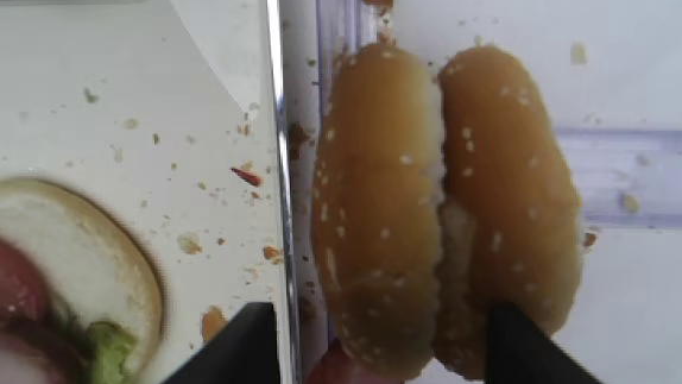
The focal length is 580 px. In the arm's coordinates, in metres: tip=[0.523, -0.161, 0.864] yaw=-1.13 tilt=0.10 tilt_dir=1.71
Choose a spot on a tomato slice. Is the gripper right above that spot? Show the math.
Tomato slice: at (25, 298)
Going straight down, the gripper lands at: (384, 335)
Offset right in the picture ≈ -0.129 m
Offset up in the picture ≈ -0.033 m (as if seen from straight overhead; perspective puts the point's pixel above the landing spot)
Picture right, in the arm's axes = (cos(yaw), sin(yaw)) = (cos(-1.13), sin(-1.13)) = (0.427, -0.904)
Picture up, in the arm's axes = (-sin(yaw), cos(yaw)) = (0.904, 0.427)
Move = offset right × picture right + offset up × picture up = -0.129 × (0.427, -0.904) + (-0.033) × (0.904, 0.427) = (-0.085, 0.103) m
Goal = tip + move = (0.523, -0.161) + (-0.085, 0.103) = (0.438, -0.058) m
Length of the move = √((-0.085)² + 0.103²) = 0.134 m
Lined up (within 0.02 m)? 0.134 ≥ 0.02, so no
